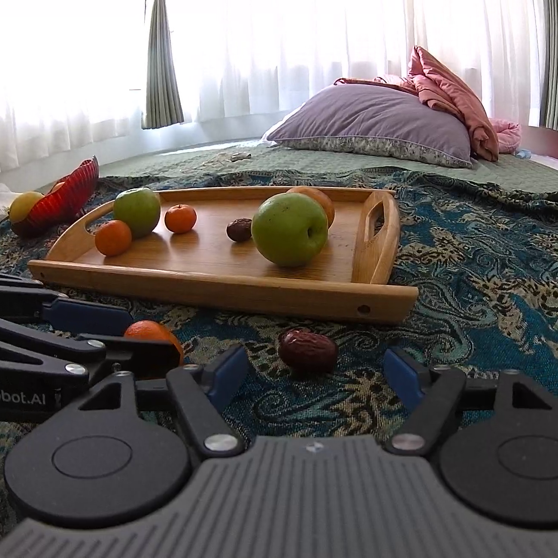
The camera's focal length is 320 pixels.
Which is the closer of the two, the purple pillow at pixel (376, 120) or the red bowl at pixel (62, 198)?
red bowl
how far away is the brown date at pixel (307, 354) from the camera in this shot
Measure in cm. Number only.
15.5
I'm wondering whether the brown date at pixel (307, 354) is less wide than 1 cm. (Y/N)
N.
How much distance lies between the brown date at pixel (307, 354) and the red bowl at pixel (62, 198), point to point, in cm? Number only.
49.3
